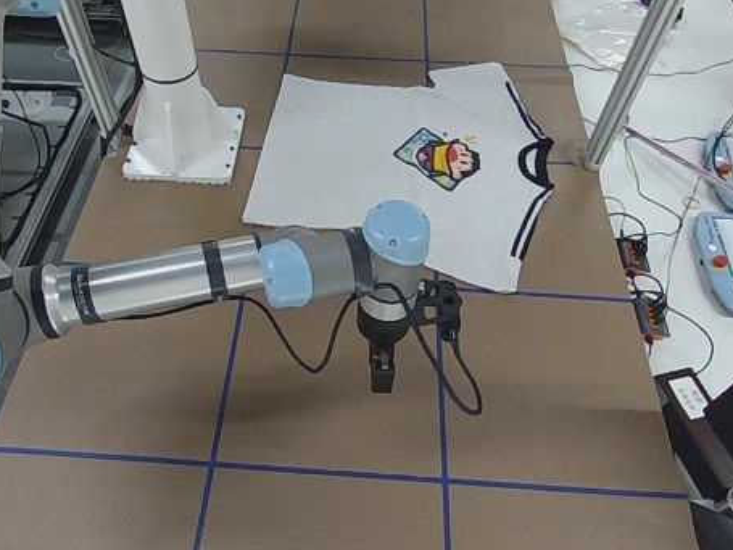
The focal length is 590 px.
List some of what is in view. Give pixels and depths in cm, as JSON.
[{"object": "clear plastic bag", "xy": [608, 31], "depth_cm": 197.1}, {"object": "aluminium frame post", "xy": [656, 34], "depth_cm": 114.0}, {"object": "orange grey usb hub", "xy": [633, 254], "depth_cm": 137.9}, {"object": "metal reacher grabber tool", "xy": [698, 168], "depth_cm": 156.2}]
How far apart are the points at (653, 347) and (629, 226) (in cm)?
35.3
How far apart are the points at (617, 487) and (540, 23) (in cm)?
142.0
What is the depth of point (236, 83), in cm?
163.3
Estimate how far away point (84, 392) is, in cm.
110.0
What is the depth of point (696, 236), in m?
1.433
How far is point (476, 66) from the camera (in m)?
1.676
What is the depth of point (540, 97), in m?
1.613
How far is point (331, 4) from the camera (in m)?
1.866
